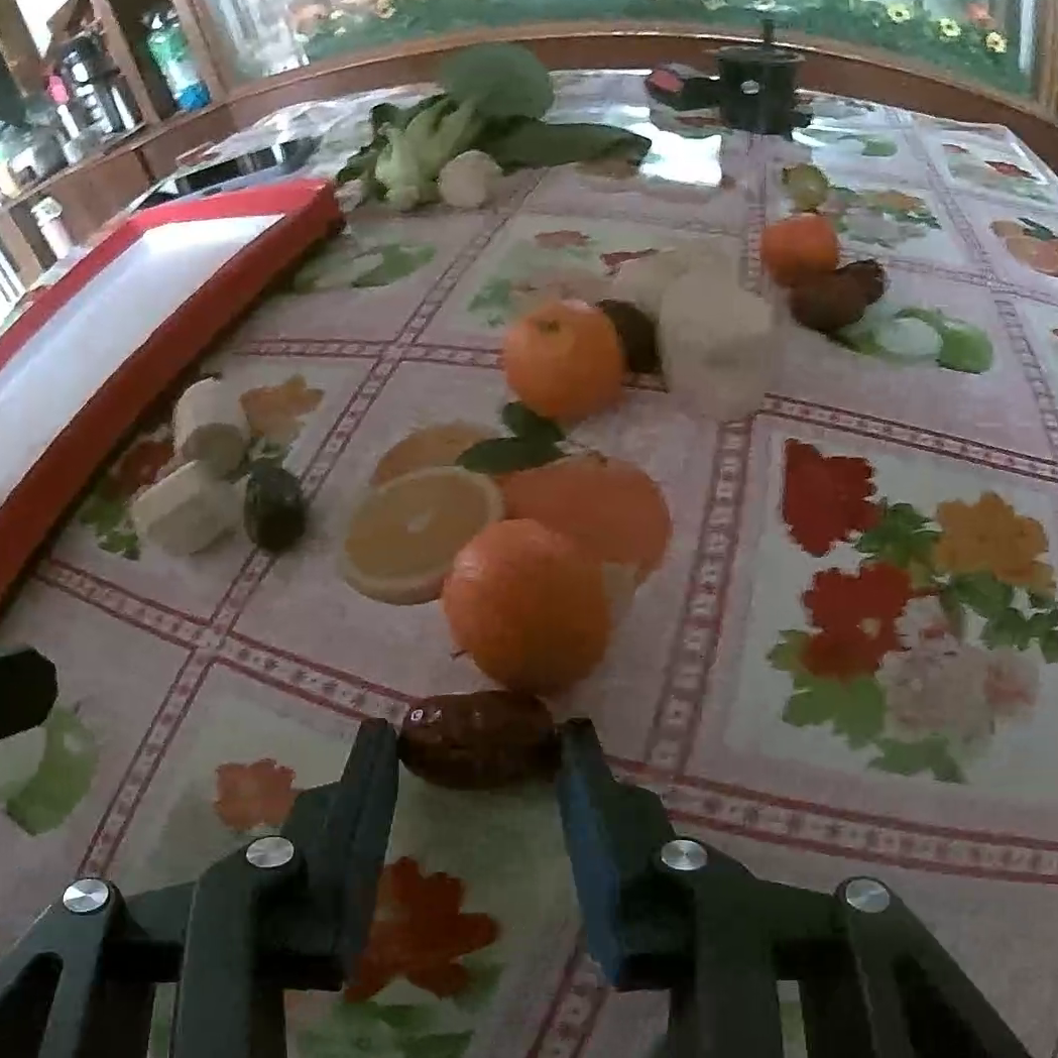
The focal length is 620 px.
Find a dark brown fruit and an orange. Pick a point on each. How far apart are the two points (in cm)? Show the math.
Dark brown fruit: pixel (480, 739), depth ~ 11.7 cm
Orange: pixel (527, 606), depth ~ 11.6 cm
Gap in the image plane ~ 2.7 cm
Depth gap = 11.7 - 11.6 = 0.1 cm
Total distance = sqrt(gap in the image plane**2 + depth gap**2) = sqrt(2.7**2 + 0.1**2) = 2.7 cm
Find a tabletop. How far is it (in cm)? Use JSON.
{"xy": [929, 470], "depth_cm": 14.6}
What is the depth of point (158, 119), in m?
1.120
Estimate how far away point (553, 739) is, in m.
0.118
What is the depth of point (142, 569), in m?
0.185
